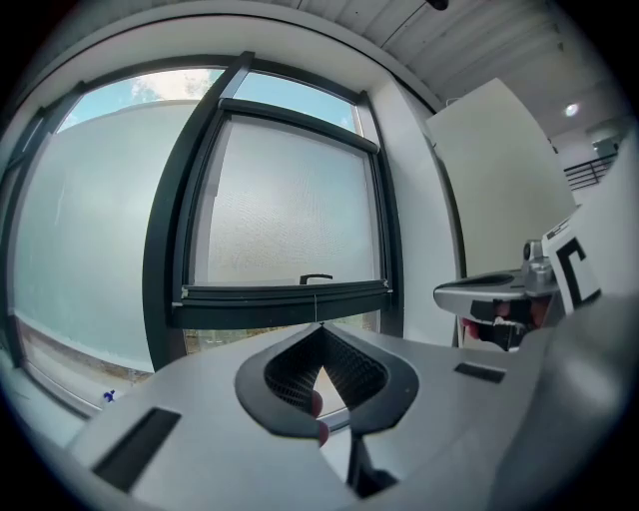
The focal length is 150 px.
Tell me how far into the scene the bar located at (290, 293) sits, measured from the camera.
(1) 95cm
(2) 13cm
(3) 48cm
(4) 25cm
(3)

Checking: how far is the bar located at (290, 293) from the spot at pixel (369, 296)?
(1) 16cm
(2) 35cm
(2)

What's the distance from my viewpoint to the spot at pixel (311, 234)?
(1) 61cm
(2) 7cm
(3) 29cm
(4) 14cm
(1)

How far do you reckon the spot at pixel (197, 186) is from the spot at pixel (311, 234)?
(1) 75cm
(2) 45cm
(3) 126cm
(2)

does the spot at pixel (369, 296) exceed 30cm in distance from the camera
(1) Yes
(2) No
(1)

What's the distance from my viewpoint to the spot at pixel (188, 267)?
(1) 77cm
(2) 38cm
(2)

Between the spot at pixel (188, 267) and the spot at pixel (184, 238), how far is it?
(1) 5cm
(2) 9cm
(2)

